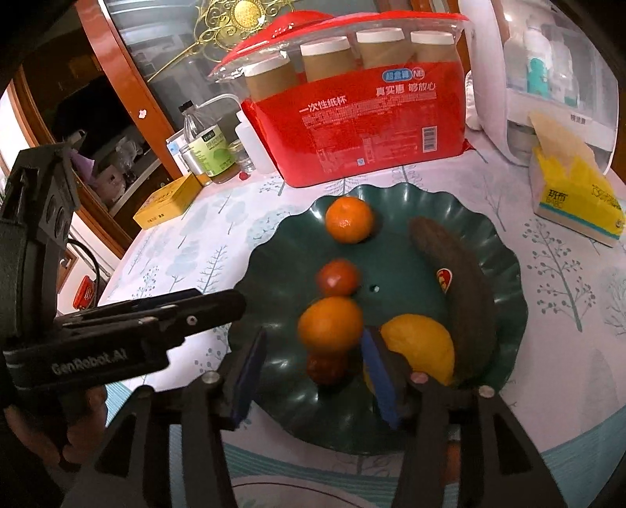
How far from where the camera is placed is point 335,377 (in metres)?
0.143

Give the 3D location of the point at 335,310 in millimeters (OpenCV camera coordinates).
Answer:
(12, 24, 136)

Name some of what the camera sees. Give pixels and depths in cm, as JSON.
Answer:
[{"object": "small red fruit", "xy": [325, 367], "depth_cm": 14.2}, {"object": "green scalloped plate", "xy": [505, 250], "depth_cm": 14.5}, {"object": "orange", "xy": [331, 324], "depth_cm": 13.1}]

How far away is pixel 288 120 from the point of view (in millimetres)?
235

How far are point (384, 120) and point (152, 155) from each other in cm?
163.7

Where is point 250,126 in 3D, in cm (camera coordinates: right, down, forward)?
(-10.5, -23.7, 33.5)

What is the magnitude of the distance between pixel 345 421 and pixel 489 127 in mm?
411

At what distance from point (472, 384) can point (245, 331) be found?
17.2cm

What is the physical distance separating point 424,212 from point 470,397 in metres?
0.183

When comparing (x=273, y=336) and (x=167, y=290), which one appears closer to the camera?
(x=273, y=336)

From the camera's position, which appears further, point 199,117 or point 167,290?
point 199,117

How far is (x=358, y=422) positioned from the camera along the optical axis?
12.7 centimetres

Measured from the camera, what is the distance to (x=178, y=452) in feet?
0.488

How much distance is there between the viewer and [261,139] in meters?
0.276

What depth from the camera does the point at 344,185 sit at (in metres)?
0.304

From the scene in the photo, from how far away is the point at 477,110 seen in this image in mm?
256

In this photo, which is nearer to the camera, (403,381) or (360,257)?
(403,381)

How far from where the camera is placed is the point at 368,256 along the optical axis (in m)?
0.211
